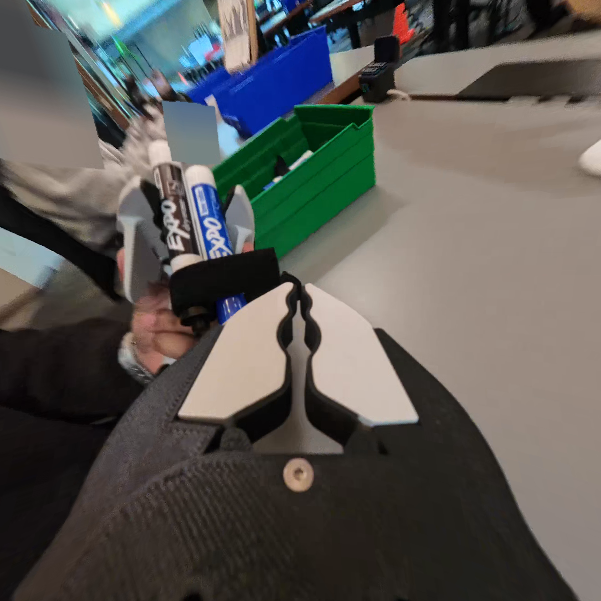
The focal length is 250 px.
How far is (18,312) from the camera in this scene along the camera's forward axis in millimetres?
3065

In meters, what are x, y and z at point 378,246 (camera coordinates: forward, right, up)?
(0.317, 0.099, 0.068)

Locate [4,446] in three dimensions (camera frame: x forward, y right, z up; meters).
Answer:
(0.210, -0.247, -0.122)

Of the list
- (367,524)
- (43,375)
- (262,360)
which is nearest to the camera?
(367,524)

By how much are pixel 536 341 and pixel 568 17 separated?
8.733 ft

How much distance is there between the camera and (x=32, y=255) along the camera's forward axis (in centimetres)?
328.6

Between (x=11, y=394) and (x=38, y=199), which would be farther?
(x=38, y=199)

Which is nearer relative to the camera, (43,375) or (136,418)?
(136,418)

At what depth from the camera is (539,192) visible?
268 millimetres

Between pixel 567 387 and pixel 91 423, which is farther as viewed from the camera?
pixel 91 423

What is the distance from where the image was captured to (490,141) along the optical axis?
1.122 ft

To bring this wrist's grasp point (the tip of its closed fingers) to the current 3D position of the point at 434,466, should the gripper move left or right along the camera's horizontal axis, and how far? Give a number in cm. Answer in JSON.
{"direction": "right", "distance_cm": 3.0}

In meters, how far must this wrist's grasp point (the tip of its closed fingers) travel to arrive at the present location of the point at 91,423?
0.299

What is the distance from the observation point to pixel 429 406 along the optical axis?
0.069 m

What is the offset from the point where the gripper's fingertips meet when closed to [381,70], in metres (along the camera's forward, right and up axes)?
(0.385, 0.171, 0.477)

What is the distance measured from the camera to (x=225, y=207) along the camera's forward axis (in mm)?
145

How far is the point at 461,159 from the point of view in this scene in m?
0.346

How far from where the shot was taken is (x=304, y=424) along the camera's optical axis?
229mm

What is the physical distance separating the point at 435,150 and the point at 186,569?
49.1 cm

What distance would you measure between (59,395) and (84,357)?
0.045 metres

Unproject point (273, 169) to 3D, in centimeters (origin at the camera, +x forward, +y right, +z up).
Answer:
(47.8, -5.1, 24.8)

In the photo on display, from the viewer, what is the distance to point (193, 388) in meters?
0.072

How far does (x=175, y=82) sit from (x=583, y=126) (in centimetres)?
587.4

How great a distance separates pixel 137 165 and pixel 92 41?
6082 mm

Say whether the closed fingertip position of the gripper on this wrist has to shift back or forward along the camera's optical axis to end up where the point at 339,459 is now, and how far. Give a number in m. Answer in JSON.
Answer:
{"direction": "back", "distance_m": 0.093}

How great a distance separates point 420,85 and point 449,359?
60.6 centimetres

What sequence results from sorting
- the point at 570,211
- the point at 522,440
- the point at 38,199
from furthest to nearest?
1. the point at 38,199
2. the point at 570,211
3. the point at 522,440
